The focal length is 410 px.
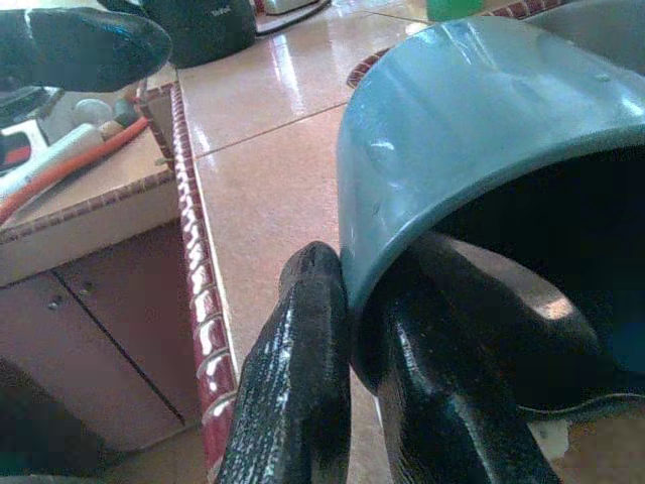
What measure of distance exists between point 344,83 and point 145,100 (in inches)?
10.73

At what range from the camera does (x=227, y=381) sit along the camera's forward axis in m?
0.138

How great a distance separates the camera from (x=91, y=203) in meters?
0.534

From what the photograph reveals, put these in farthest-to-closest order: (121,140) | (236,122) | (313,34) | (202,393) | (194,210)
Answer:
(121,140), (313,34), (236,122), (194,210), (202,393)

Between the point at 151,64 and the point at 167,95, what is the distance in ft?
1.191

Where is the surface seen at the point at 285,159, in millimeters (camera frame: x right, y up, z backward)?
(-23, 49, -257)

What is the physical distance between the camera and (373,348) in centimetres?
7.5

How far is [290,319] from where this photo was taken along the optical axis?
2.54 inches

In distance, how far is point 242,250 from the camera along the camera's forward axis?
0.194 m

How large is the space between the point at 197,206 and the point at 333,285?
0.182 meters

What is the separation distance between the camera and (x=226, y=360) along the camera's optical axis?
0.146 m

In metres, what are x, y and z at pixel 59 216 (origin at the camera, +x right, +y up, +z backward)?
(-0.340, 0.028, -0.529)

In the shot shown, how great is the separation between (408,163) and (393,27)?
443 millimetres

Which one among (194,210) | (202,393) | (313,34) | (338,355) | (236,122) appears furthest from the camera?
(313,34)

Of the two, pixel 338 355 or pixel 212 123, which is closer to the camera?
pixel 338 355

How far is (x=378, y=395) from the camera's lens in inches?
2.93

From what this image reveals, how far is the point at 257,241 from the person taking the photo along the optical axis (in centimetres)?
19.7

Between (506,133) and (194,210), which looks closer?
(506,133)

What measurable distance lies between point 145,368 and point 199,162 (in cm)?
63.3

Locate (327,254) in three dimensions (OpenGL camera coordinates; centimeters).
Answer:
(0.1, -0.3, -8.4)

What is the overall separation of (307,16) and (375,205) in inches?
24.30

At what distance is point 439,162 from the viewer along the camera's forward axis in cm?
6.7

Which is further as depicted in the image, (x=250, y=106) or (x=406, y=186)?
(x=250, y=106)
